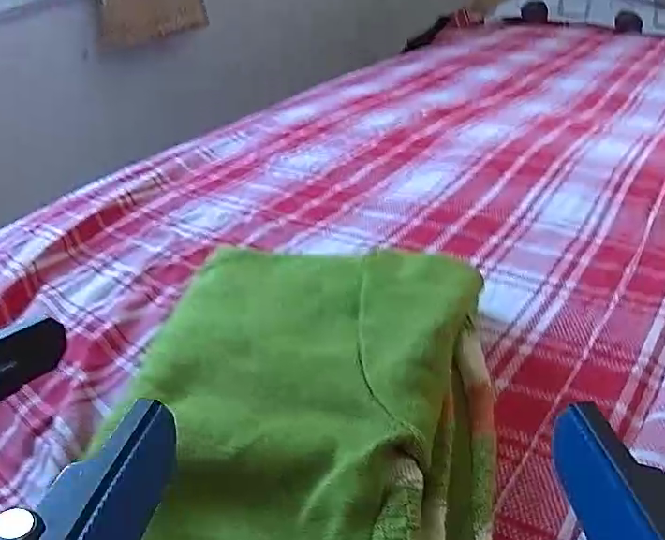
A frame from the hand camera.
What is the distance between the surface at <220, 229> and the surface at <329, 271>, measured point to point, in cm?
22 centimetres
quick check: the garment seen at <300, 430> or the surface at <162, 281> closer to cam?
the garment seen at <300, 430>
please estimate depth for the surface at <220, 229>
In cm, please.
58 centimetres
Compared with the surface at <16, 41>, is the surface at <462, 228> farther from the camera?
no
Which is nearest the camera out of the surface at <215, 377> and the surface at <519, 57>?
the surface at <215, 377>
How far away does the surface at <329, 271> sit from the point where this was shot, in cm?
40 centimetres
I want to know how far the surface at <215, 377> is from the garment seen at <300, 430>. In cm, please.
7 centimetres
